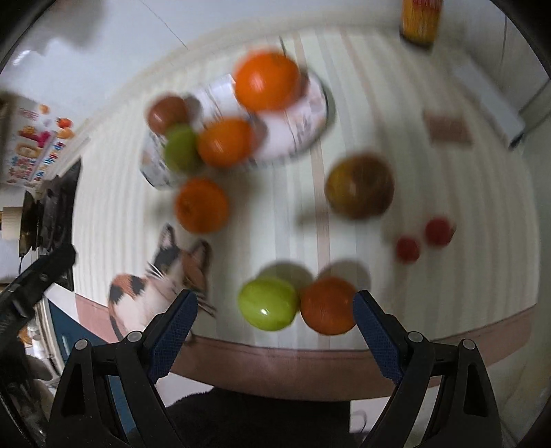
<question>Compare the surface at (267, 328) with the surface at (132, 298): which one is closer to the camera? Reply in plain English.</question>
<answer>The surface at (267, 328) is the nearer one.</answer>
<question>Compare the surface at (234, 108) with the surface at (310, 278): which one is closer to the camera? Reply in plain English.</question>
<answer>The surface at (310, 278) is the nearer one.</answer>
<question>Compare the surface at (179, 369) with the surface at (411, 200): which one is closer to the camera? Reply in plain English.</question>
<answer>The surface at (411, 200) is the nearer one.</answer>
